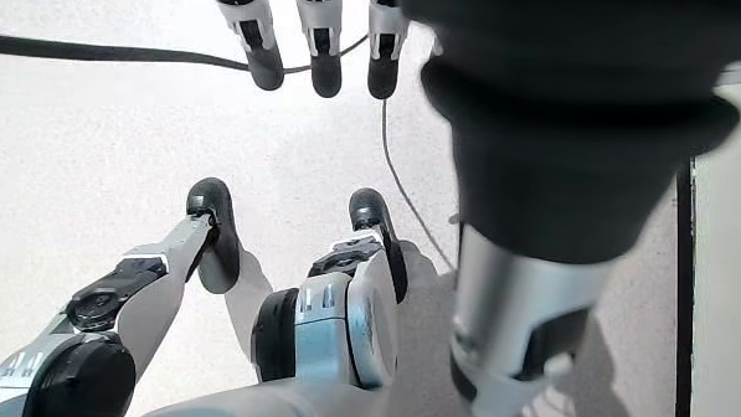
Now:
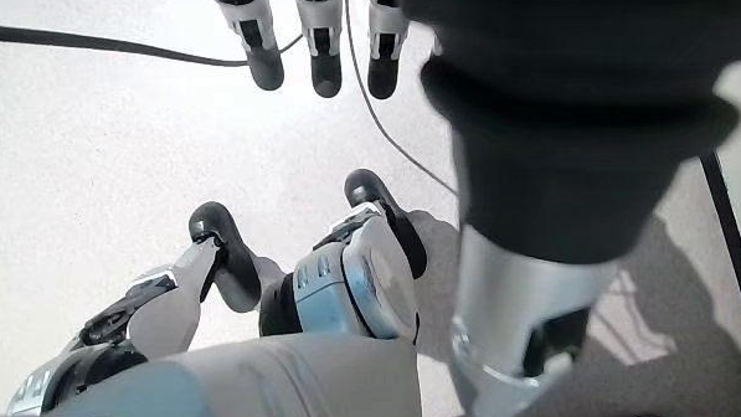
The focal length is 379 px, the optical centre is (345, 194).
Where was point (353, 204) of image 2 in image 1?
[355, 222]
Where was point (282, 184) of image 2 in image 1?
[288, 180]
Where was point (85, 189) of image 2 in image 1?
[87, 127]
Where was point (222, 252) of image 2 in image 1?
[214, 232]
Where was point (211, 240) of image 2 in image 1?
[206, 218]
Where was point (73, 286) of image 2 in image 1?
[48, 219]
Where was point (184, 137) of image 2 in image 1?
[204, 106]
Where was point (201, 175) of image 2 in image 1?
[210, 148]
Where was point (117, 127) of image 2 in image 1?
[138, 76]
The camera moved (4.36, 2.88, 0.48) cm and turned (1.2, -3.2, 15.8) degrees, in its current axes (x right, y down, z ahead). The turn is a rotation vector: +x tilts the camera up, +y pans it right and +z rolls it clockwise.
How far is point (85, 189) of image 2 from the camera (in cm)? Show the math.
In image 1: (87, 127)
Lens distortion: small
With the camera's turn undone = (87, 127) rotated by (-1.2, 3.2, -15.8) degrees = (110, 204)
Shift in x = 110 − 85 = 25 px
Pixels from centre = 110 − 345 = -235 px
Depth = (focal length × move right − pixels from centre × move ahead) / shift = (379 × 4.36 − (-235) × 0.48) / 25 = (1652.44 − (-112.8)) / 25 = 1765.24 / 25 = 70.6 cm
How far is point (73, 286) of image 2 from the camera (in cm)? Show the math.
In image 1: (48, 219)
Lens distortion: too large to triangulate
Estimated depth ≈ 73.7 cm
